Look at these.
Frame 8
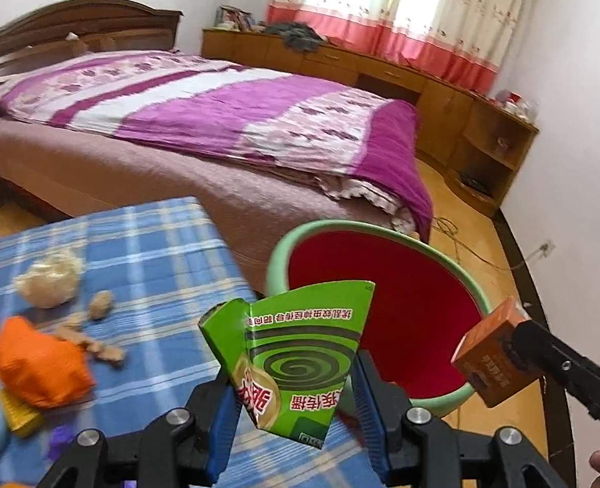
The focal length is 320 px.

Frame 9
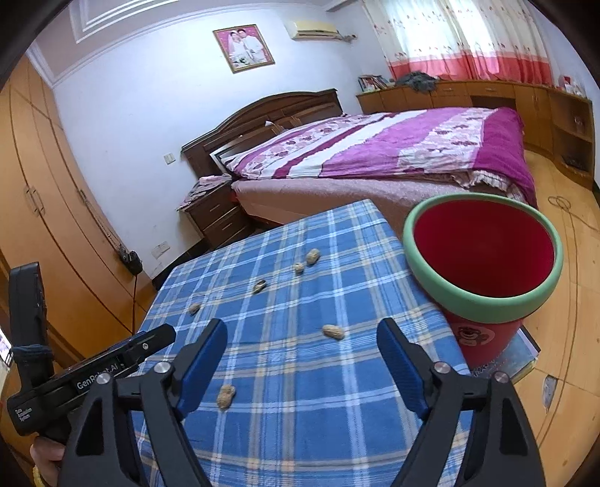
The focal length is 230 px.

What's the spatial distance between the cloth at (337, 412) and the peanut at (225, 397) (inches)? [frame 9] The direct distance between the cloth at (337, 412) and the peanut at (225, 397) works out to 5.2 inches.
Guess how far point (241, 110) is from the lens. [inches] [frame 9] The distance from the camera to point (241, 110) comes out to 75.0 inches.
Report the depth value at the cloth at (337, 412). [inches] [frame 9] From the look of it, the cloth at (337, 412) is 7.3 inches from the camera.
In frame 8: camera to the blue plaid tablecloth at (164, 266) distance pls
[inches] From where the picture was taken, the blue plaid tablecloth at (164, 266) is about 12.2 inches away.
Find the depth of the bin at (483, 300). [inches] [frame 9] The distance from the camera to the bin at (483, 300) comes out to 7.1 inches.
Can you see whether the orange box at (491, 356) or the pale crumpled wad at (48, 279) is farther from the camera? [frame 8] Checking the orange box at (491, 356) against the pale crumpled wad at (48, 279), the farther from the camera turns out to be the pale crumpled wad.
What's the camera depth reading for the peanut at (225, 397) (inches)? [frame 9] The z-distance from the camera to the peanut at (225, 397) is 9.0 inches.
